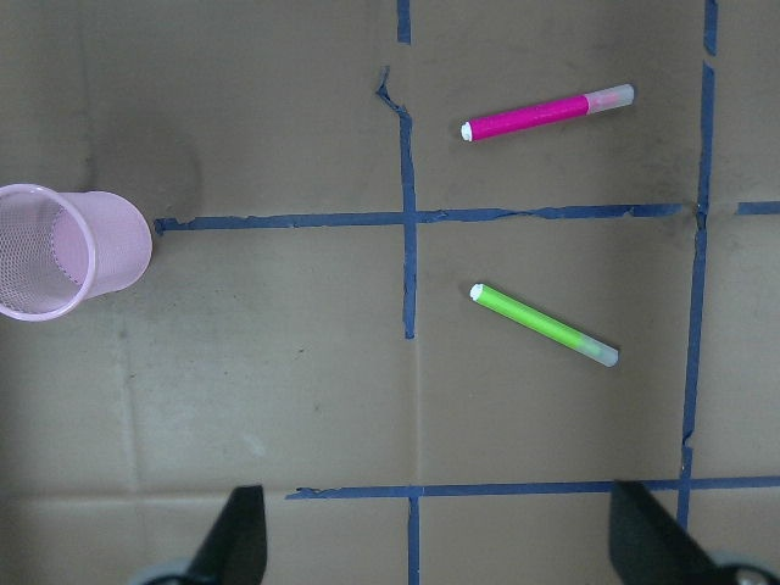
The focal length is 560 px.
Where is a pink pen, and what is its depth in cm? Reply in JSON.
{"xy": [524, 118], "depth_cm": 43.7}
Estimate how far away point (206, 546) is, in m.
0.11
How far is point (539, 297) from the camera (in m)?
0.47
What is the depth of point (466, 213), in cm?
45.9
